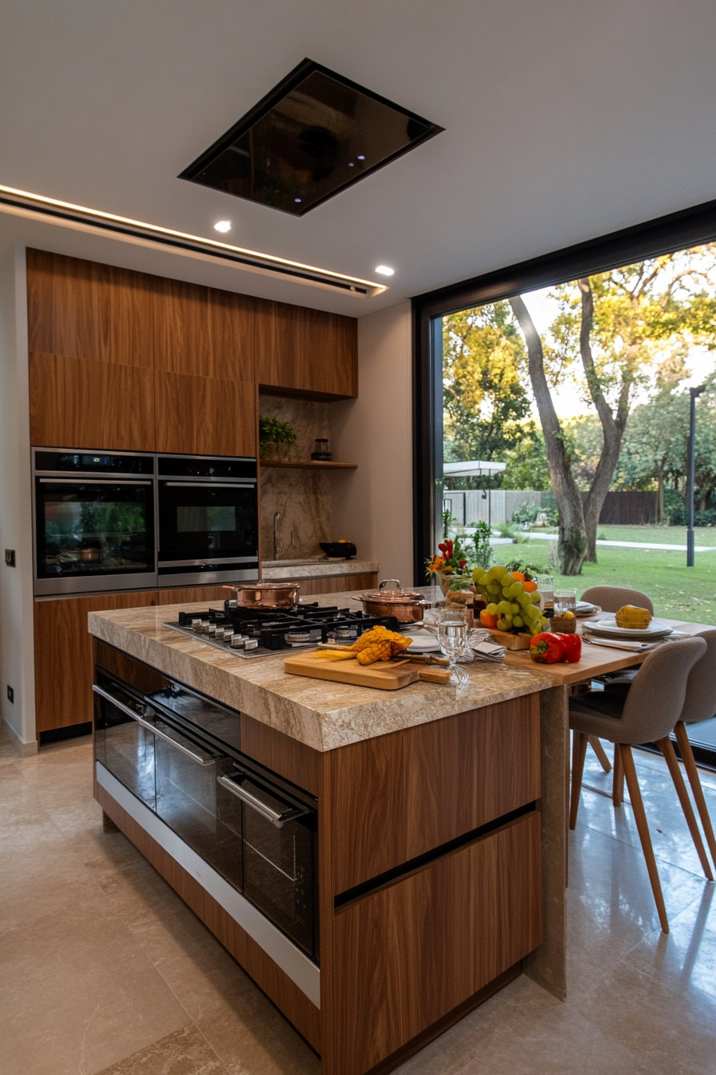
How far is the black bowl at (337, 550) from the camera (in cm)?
500.8
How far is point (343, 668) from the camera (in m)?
1.465
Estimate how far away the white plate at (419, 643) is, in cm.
173.4
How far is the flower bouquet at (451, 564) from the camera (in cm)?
249.2
